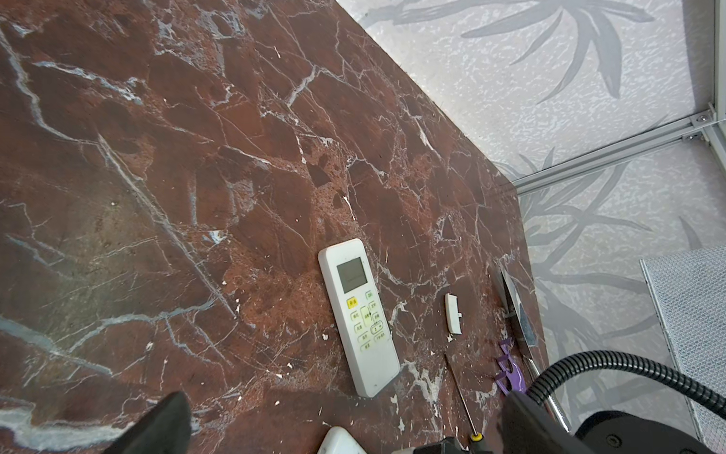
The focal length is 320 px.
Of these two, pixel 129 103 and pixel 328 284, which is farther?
pixel 328 284

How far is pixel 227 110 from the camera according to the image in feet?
0.879

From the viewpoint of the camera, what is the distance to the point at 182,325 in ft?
0.660

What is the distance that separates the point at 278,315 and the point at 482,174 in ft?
1.886

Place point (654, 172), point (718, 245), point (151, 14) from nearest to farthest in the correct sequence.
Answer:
point (151, 14) < point (718, 245) < point (654, 172)

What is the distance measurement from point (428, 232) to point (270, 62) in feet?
0.942

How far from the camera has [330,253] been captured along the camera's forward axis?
0.956 ft

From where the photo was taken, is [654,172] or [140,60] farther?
[654,172]

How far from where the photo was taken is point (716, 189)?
0.653 metres

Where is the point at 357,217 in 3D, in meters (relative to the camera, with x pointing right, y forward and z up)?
(-0.007, 0.358, 0.009)

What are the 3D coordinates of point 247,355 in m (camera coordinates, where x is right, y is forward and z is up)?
(-0.084, 0.227, -0.087)

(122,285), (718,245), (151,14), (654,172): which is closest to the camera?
(122,285)

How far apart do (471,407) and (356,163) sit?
0.331 metres

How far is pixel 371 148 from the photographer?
0.414 metres

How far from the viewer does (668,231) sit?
2.242ft

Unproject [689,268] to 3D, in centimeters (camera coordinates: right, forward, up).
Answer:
(55.1, 57.6, -6.6)

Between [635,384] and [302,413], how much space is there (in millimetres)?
711

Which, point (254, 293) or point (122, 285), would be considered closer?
point (122, 285)

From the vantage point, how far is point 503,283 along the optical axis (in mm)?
586

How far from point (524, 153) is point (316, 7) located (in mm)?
608

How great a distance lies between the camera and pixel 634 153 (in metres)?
0.749

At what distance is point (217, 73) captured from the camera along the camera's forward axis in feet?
0.886

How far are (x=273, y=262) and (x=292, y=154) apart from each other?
105 millimetres
